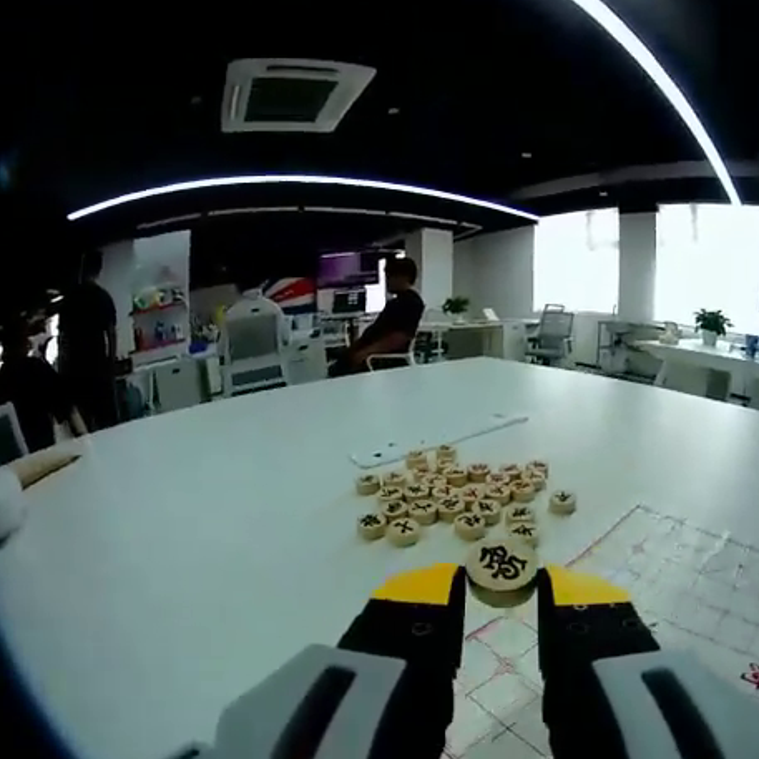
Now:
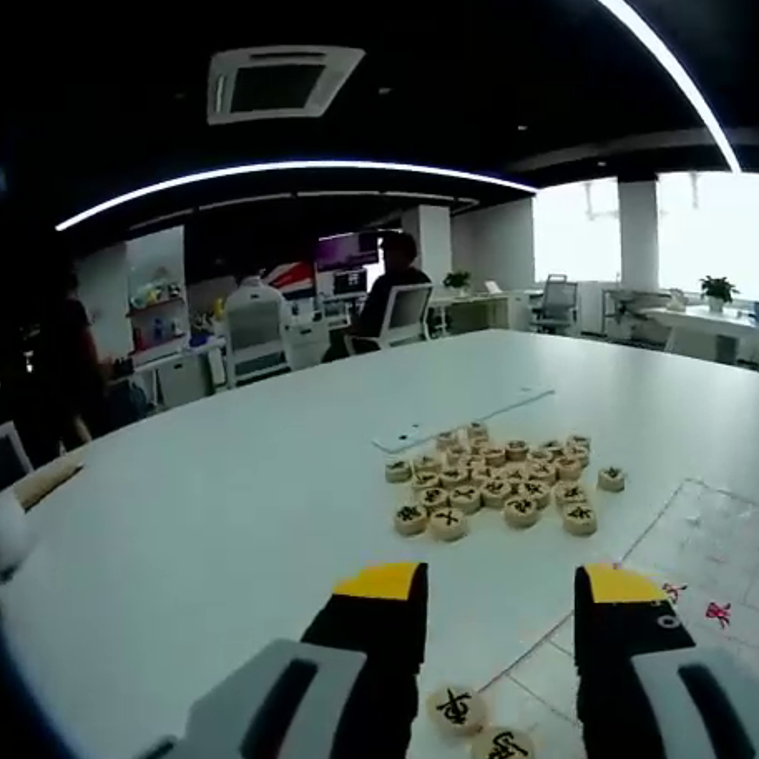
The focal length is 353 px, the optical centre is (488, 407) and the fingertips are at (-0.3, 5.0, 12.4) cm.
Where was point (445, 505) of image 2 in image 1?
[404, 515]
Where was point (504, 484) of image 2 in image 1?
[459, 501]
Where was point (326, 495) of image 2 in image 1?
[301, 502]
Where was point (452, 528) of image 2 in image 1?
[406, 536]
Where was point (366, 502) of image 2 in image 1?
[334, 511]
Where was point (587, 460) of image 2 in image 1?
[542, 485]
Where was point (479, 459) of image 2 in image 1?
[441, 478]
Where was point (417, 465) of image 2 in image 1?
[385, 480]
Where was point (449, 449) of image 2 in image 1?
[416, 467]
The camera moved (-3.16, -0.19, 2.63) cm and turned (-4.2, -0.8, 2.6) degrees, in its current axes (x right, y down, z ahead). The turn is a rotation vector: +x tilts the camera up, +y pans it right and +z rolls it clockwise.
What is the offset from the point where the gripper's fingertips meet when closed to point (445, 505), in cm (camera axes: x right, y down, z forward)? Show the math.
Match in image 1: (404, 515)
Lens distortion: too large to triangulate
Depth ≈ 27.8 cm
Right of the camera ≈ -3.5 cm
Down from the camera ≈ 7.9 cm
From the fingertips = (right, down, depth) − fingertips = (-3.5, 7.9, 27.8) − (-0.3, 5.0, 12.4) = (-3.2, 2.9, 15.4) cm
Between the fingers? no
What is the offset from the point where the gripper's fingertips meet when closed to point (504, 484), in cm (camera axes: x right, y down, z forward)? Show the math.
Match in image 1: (459, 501)
Lens distortion: small
Without the rotation = (459, 501) rotated by (4.2, 0.8, -2.6) degrees = (468, 475)
Disparity in x = 468 − 504 = -36 px
Pixels from centre = 468 − 488 = -20 px
Depth = (focal length × move right − pixels from centre × move ahead) ÷ disparity = (353 × (-3.16) − (-20) × 2.63) ÷ (-36) = (-1115.48 − (-52.6)) ÷ (-36) = -1062.88 ÷ (-36) = 29.5 cm
Right of the camera = (x − centre x) × depth ÷ focal length = (504 − 488) × 29.5 ÷ 353 = 1.3 cm
Down from the camera = (y − centre y) × depth ÷ focal length = (484 − 407) × 29.5 ÷ 353 = 6.4 cm
From the fingertips = (right, down, depth) − fingertips = (1.3, 6.4, 29.5) − (-0.3, 5.0, 12.4) = (1.6, 1.4, 17.1) cm
Between the fingers? no
